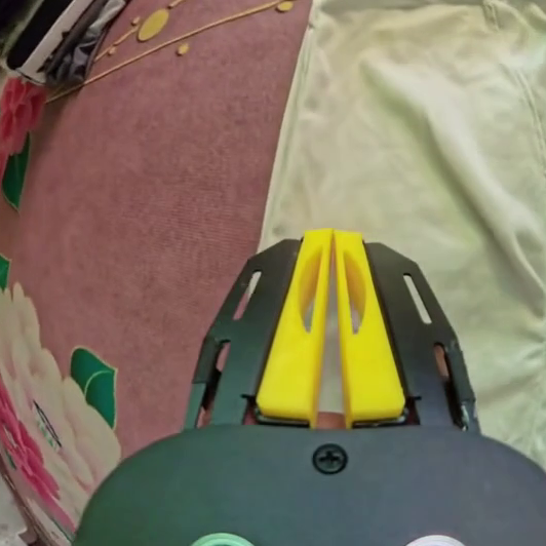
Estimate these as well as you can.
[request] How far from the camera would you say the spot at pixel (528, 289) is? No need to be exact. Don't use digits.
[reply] five inches
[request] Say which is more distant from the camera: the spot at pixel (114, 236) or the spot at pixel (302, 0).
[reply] the spot at pixel (114, 236)
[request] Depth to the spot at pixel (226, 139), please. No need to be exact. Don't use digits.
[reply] eight inches
